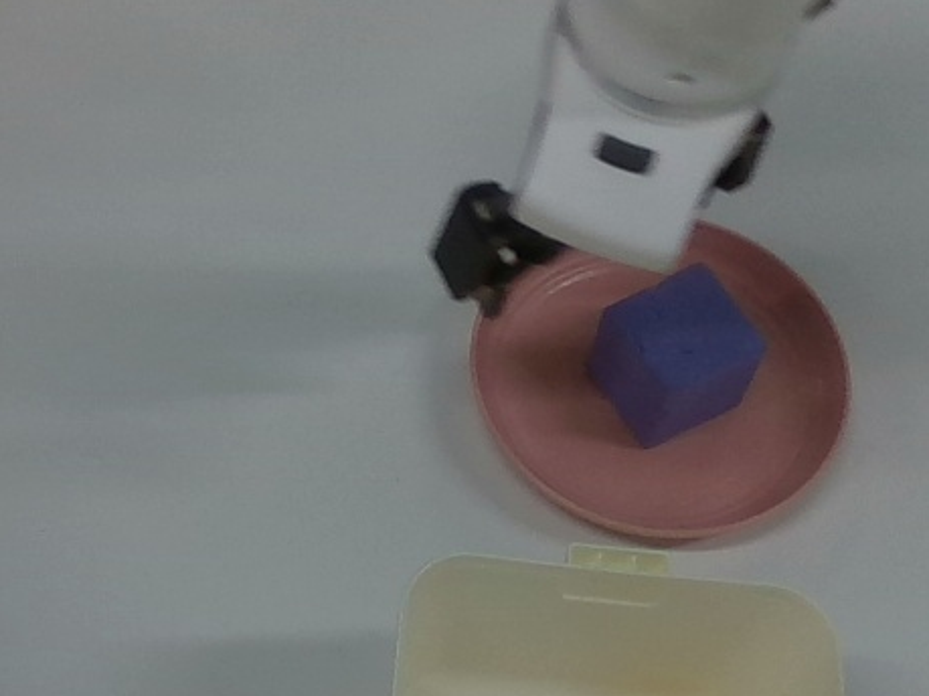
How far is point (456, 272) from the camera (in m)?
0.817
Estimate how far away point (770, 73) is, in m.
0.648
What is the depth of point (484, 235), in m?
0.773
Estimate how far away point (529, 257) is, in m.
0.809
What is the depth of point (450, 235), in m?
0.803
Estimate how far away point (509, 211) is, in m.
0.774
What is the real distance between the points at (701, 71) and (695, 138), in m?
0.034
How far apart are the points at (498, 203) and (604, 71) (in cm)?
11.8
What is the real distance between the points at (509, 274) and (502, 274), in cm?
0.3
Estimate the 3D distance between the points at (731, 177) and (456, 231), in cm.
13.4
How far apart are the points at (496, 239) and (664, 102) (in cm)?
12.6
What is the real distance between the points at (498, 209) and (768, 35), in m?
0.178
